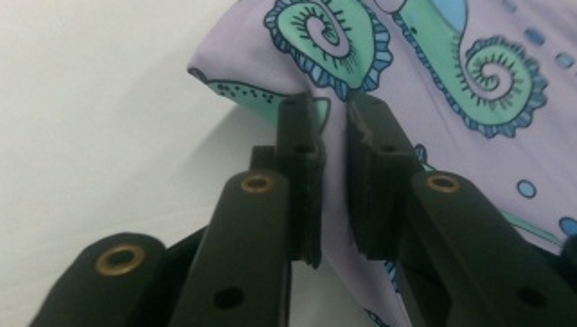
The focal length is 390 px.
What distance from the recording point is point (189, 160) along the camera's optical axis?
0.438ft

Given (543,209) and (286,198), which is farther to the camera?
(543,209)

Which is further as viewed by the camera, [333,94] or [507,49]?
[507,49]

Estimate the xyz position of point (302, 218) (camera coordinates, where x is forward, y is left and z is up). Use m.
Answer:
(0.085, -0.003, -0.012)

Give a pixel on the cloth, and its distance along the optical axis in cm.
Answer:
[423,83], 12.9 cm

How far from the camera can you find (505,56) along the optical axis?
5.40 inches

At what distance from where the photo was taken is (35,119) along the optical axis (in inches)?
5.22

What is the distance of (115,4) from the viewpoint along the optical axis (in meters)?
0.15

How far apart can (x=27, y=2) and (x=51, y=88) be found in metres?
0.04

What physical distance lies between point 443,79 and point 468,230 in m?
0.08

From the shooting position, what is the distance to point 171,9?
154 millimetres

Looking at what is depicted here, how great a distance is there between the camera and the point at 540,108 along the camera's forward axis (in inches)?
5.09

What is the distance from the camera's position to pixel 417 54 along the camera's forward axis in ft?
0.43

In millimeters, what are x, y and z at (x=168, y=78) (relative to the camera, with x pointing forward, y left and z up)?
(143, 44, 31)

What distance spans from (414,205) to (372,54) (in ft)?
0.22

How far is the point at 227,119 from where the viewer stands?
0.14 metres

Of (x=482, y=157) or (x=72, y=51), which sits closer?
(x=482, y=157)

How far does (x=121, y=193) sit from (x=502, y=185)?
121 millimetres
